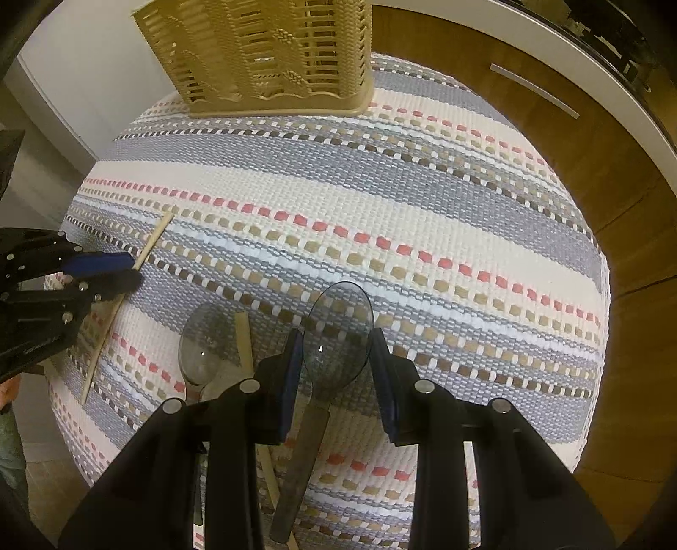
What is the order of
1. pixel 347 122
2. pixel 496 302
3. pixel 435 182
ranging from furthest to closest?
pixel 347 122 → pixel 435 182 → pixel 496 302

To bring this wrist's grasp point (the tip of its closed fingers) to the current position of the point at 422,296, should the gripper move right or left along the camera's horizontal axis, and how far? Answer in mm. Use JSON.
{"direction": "right", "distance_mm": 47}

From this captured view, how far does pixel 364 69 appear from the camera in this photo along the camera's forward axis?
156 millimetres

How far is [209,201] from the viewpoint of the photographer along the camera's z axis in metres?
0.17

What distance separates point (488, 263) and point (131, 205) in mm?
292

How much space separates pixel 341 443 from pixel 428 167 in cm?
18.2

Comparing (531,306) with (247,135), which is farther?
(247,135)

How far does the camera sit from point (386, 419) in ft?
0.25

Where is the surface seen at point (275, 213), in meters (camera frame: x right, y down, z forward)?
(-0.040, -0.040, 0.160)

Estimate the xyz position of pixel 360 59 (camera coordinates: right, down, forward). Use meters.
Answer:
(0.016, -0.152, 0.136)

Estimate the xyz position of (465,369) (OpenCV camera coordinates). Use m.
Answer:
(0.071, 0.052, 0.127)

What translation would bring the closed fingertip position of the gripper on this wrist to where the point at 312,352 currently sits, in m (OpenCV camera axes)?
(-0.014, 0.005, 0.006)

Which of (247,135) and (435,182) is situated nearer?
(435,182)

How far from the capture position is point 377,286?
0.14 meters

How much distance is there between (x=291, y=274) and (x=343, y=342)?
4.9 cm

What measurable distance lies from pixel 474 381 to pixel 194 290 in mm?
179

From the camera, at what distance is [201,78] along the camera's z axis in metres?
0.15

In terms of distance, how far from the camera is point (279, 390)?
80 millimetres

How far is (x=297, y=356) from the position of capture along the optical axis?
108mm

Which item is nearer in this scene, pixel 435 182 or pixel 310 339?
pixel 310 339

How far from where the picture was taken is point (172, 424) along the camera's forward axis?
0.186ft

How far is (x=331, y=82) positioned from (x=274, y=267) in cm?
14.3

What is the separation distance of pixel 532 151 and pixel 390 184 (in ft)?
0.49

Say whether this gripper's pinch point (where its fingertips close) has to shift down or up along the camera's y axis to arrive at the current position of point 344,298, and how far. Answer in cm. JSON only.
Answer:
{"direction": "up", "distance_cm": 2.4}

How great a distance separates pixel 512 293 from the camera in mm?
135

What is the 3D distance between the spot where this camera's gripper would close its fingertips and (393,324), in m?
0.03

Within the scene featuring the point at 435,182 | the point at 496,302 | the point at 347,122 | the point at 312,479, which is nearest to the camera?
the point at 312,479
